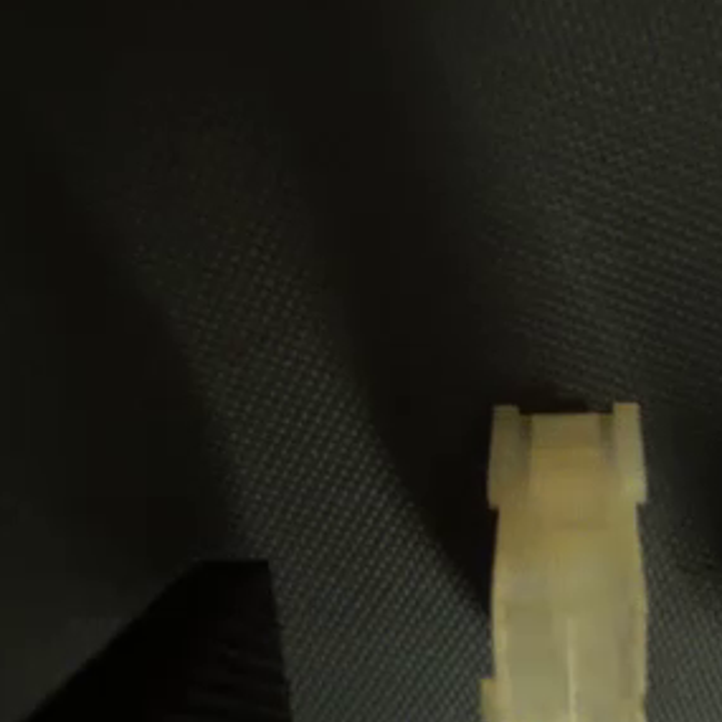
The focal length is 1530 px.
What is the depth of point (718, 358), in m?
0.130
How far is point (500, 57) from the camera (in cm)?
11.9
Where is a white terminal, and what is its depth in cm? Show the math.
Location: (566, 632)
Edge pixels: (492, 627), (647, 627)
Size in the image = 647 - 492 = 155 px
Physical size ~ 1.2 cm
Distance from the camera = focal length * physical size / size in the image = 1530 * 1.2 / 155 = 11.8 cm
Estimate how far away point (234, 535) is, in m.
0.136
